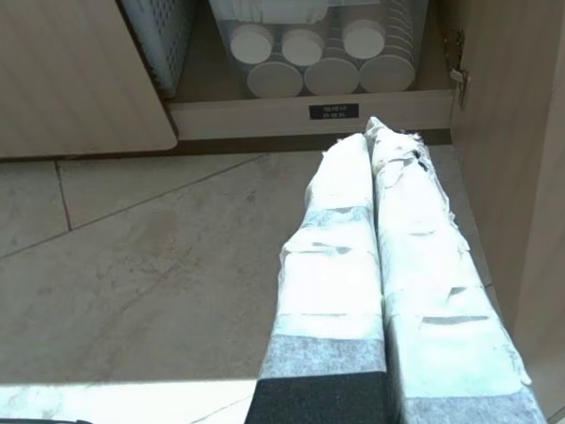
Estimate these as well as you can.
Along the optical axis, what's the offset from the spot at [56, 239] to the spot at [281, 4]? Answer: -186 mm
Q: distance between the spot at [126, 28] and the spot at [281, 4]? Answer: 189 mm
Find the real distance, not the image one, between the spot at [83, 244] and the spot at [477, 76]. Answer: 607 mm
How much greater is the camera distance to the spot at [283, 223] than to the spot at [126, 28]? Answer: 173 mm
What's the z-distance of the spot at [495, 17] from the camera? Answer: 550 mm
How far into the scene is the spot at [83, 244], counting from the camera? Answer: 879 mm
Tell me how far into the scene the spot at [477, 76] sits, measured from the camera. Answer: 649 mm
